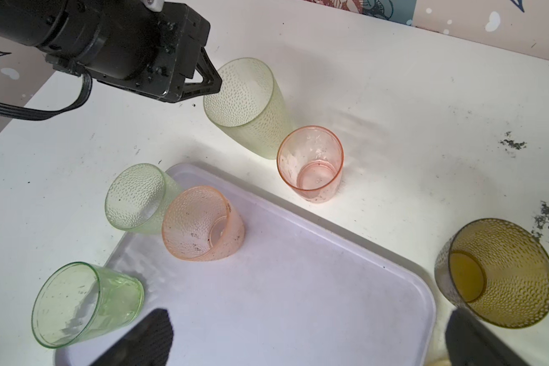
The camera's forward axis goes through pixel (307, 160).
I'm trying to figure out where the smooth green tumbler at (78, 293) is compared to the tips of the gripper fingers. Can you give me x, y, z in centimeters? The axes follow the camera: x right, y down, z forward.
(-27.0, 9.5, 23.5)
